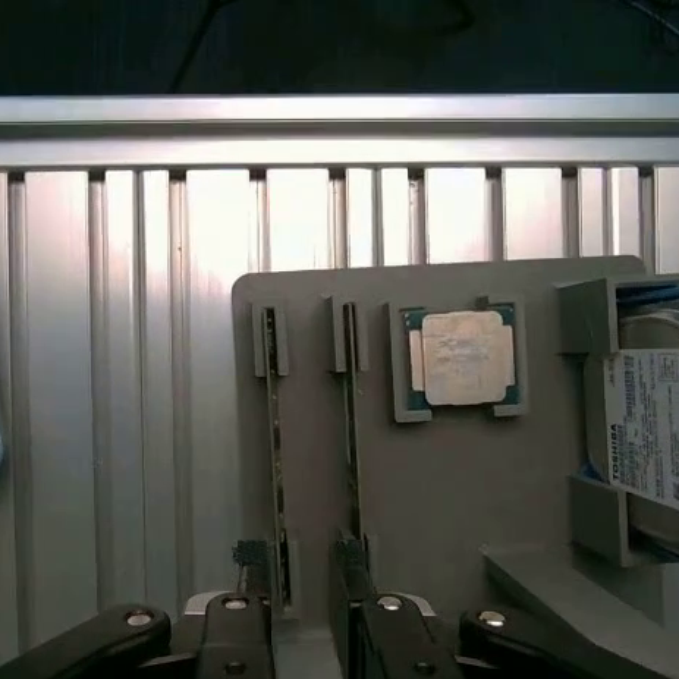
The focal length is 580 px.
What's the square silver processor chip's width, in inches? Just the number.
1.9
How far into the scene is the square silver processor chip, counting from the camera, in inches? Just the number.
10.6
